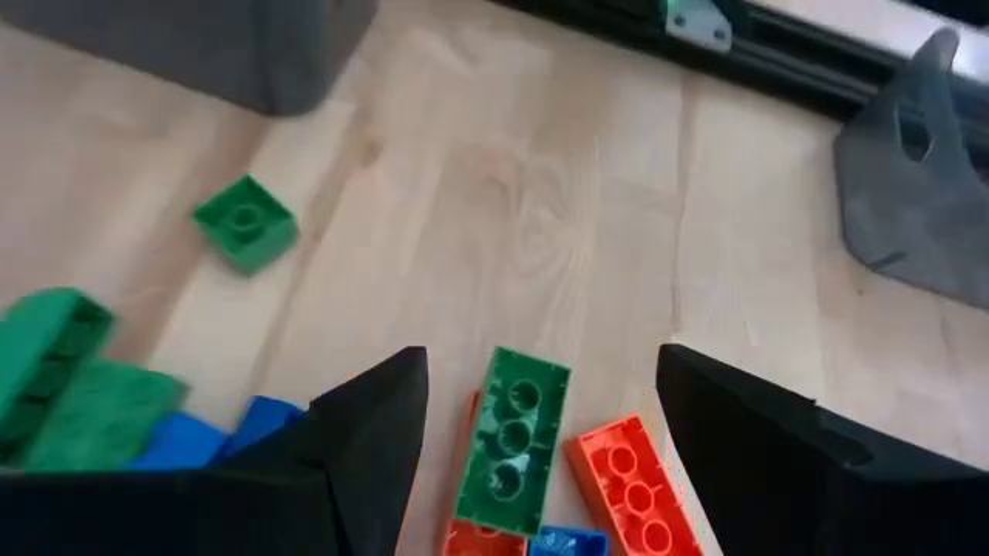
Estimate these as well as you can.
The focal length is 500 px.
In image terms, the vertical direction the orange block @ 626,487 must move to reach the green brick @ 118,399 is up.
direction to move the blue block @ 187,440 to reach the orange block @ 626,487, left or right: right
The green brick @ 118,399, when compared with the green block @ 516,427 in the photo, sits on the left.
